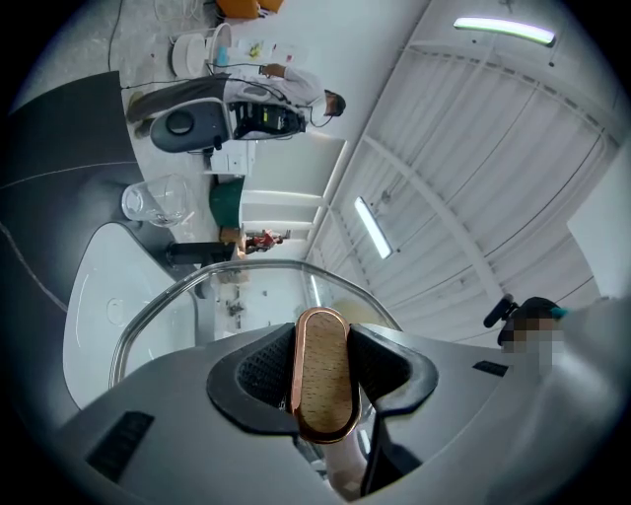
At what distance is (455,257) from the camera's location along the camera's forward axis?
4.376 feet

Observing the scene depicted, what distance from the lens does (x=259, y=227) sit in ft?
12.921

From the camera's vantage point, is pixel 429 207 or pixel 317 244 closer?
pixel 429 207

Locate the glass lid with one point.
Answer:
(251, 308)

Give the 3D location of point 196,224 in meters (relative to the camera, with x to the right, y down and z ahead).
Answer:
(-1.808, -0.382, 1.804)

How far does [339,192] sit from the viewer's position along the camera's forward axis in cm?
338.1

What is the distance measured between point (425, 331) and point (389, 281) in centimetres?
93.3

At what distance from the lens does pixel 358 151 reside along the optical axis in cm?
257.4

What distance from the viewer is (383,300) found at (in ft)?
7.964

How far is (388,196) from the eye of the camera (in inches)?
72.64

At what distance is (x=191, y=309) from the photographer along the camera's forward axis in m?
0.405

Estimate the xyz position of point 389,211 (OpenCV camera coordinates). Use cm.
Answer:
(111.0, -62.5, 223.6)

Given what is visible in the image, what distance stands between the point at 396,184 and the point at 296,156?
6.401 ft

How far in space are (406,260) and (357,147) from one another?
2.274 meters

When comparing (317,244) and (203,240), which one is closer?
(203,240)

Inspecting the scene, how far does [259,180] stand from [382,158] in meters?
2.460

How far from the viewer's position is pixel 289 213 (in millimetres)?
3910

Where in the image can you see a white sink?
(89, 296)

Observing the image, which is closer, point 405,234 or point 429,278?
point 429,278

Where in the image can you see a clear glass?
[157, 201]
